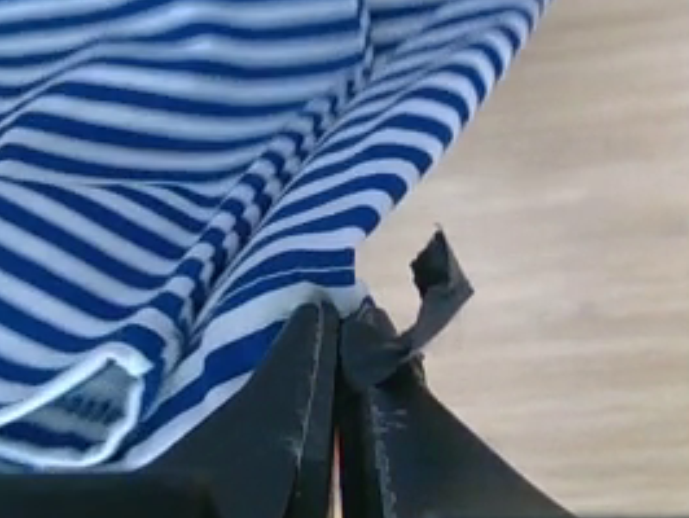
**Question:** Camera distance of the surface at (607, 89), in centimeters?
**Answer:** 25.9 centimeters, roughly.

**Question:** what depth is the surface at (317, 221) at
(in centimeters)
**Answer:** It's about 17.1 centimeters away.

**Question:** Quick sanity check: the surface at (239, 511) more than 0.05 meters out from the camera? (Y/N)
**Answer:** Y

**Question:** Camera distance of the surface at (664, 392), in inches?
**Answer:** I'd estimate 11.2 inches.

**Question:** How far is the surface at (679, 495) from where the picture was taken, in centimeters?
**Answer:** Around 29.6 centimeters.

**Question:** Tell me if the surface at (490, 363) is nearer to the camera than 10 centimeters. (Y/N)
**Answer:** N

